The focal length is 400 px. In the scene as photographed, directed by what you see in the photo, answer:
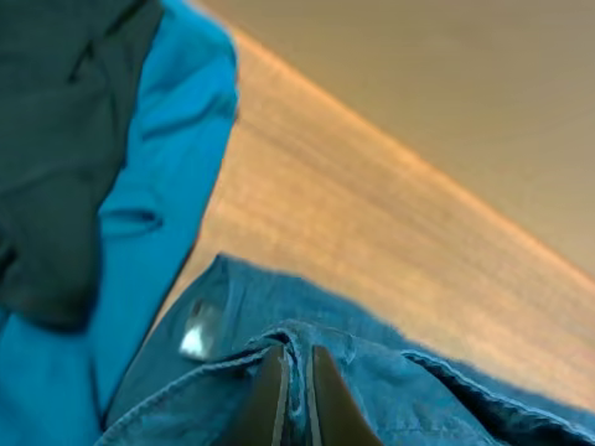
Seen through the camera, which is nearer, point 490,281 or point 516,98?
point 516,98

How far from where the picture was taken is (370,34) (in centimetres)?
35.2

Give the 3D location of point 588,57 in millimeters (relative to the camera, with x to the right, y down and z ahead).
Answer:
(225, -128, 305)

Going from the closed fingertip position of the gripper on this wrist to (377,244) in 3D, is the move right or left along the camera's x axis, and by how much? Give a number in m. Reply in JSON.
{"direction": "right", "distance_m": 0.073}

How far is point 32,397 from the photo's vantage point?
197mm

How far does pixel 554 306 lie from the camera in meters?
0.450

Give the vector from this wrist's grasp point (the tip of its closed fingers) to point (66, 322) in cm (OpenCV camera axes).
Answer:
(-12.3, 1.9, 11.9)

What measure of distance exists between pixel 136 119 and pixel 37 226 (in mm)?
111

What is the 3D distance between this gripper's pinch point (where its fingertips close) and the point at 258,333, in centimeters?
19.0

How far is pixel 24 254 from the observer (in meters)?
0.202

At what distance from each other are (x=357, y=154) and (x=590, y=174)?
22.8 cm

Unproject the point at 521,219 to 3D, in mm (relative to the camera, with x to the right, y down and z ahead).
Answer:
(262, -4, 466)

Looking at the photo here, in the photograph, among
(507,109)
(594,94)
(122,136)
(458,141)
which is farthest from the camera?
(458,141)

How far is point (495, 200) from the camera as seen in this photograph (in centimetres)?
45.6

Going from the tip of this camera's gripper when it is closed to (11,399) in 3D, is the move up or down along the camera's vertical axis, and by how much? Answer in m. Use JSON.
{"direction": "down", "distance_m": 0.050}

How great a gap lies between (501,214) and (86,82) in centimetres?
44.0

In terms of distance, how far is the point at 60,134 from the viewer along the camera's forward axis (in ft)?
0.780

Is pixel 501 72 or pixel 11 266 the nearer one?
pixel 11 266

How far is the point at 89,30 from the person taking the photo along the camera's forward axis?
28.2 cm

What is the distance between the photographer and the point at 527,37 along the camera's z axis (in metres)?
0.309

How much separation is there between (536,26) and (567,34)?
23 mm

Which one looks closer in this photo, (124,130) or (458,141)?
(124,130)

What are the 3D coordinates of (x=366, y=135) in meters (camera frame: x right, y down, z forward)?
(0.072, -0.091, 0.418)

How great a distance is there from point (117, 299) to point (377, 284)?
0.207m

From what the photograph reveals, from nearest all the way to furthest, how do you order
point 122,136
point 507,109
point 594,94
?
1. point 122,136
2. point 594,94
3. point 507,109

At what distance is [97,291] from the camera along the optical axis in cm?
23.5

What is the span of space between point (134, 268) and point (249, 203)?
0.345ft
